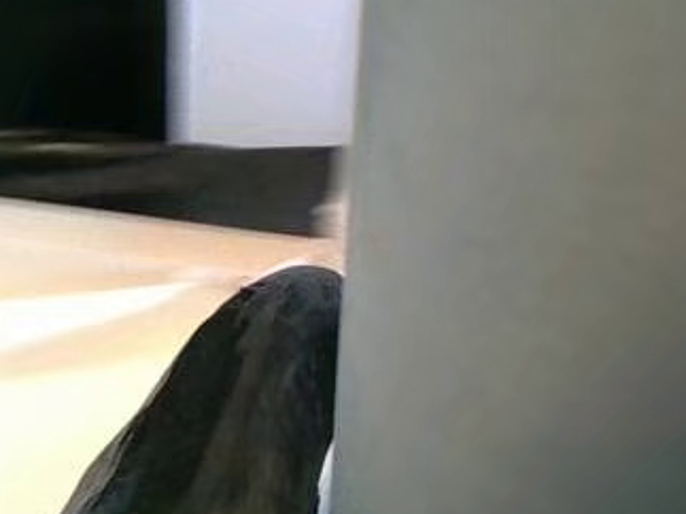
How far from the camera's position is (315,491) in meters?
0.075

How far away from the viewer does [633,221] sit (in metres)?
0.050

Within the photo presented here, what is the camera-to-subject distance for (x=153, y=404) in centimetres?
7.3

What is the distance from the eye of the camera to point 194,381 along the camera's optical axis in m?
0.073

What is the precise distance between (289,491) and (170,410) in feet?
0.038

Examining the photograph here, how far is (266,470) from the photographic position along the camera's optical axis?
67mm

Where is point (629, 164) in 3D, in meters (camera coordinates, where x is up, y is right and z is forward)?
(0.005, 0.017, 0.049)

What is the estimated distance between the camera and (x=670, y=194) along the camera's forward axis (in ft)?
0.160

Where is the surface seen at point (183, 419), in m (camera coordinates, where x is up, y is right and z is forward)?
(-0.013, -0.012, 0.069)

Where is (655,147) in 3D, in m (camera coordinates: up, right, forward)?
(0.006, 0.018, 0.048)

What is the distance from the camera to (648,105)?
0.155ft

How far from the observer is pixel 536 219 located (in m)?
0.054

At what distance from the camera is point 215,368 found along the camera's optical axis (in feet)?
0.242
